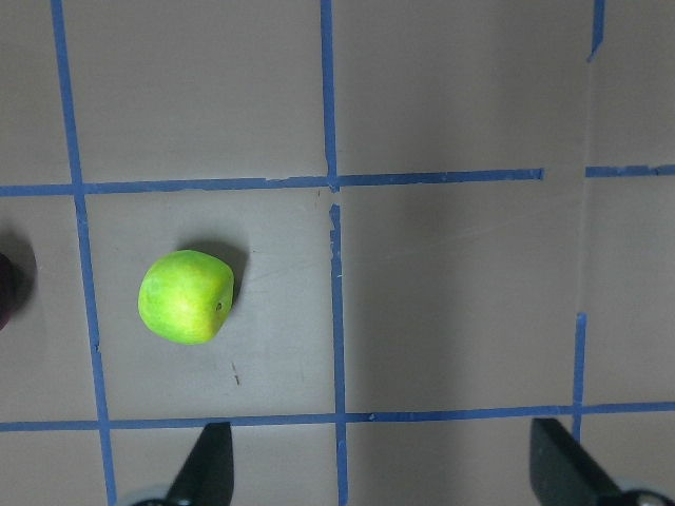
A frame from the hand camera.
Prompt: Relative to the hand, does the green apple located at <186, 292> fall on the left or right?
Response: Left.

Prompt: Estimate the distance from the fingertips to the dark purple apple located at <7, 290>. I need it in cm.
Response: Around 42.8 cm.

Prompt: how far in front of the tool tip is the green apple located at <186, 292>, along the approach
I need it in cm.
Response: Around 24.2 cm.

